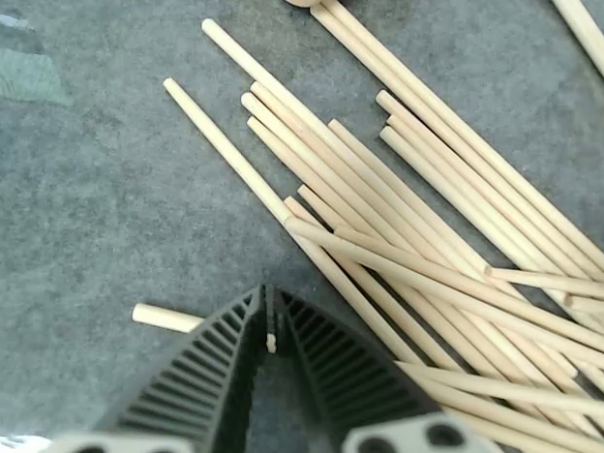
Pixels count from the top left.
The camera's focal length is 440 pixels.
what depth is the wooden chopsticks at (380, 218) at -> roughly 16.4 cm
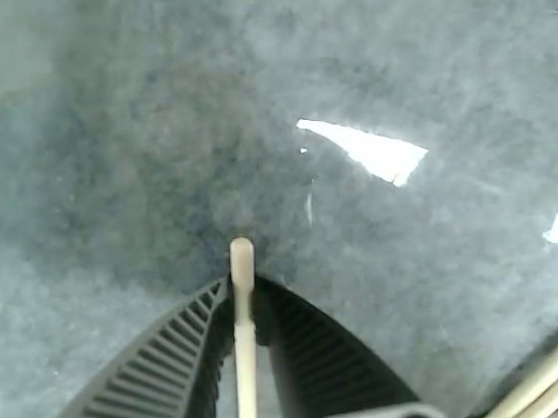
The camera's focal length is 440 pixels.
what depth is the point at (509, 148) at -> roughly 10.8 cm
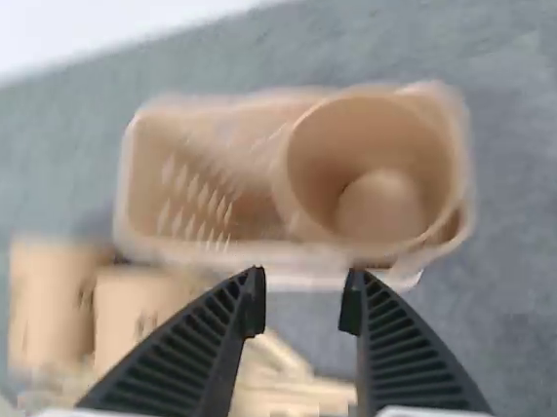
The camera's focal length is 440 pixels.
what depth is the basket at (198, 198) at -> roughly 26.2 cm
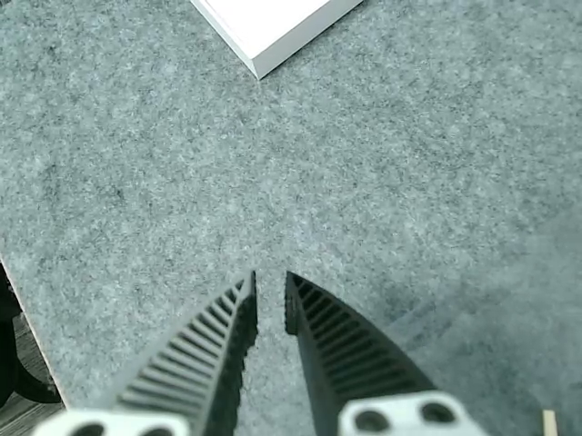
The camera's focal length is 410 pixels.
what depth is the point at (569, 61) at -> roughly 21.7 cm
